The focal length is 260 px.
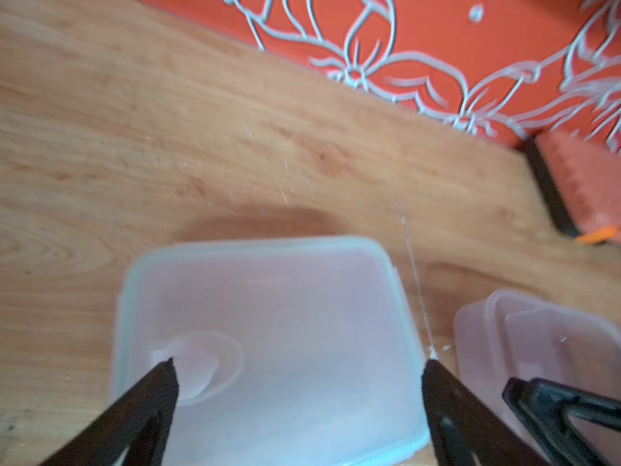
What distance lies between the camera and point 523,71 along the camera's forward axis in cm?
43.3

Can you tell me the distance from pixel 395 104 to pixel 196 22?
0.332 m

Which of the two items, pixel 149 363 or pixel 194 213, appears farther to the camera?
pixel 194 213

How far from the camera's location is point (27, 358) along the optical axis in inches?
6.80

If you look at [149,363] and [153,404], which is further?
[149,363]

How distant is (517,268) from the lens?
1.269ft

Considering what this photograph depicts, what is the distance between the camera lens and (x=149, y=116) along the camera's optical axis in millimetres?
278

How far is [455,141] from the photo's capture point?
465 mm

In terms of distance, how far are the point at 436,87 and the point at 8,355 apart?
0.601 meters

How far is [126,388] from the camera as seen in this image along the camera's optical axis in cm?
17.4

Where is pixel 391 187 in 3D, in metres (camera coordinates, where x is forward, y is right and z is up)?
(0.366, 0.110, 0.059)

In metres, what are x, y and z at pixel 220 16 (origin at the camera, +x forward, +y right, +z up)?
(0.371, -0.134, 0.299)

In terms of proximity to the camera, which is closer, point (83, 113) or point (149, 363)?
point (149, 363)

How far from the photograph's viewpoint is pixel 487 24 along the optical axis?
37.8 cm

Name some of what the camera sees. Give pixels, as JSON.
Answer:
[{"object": "lid", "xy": [273, 303]}]

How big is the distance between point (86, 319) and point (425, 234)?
1.195ft

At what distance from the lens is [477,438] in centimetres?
6.9

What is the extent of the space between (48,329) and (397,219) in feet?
1.164
